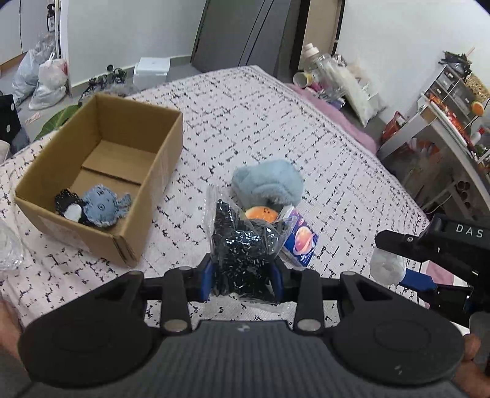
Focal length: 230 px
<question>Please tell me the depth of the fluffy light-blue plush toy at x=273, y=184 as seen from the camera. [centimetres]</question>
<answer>Approximately 28.5 centimetres.</answer>
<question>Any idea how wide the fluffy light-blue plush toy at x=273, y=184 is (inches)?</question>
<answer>Best guess: 2.5 inches.</answer>
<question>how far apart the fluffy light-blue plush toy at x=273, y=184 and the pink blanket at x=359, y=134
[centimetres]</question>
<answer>My estimate is 49.2 centimetres.</answer>
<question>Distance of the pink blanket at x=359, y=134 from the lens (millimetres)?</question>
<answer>608 millimetres from the camera.</answer>
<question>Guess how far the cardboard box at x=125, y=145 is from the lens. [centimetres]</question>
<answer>Looks like 33.1 centimetres.</answer>
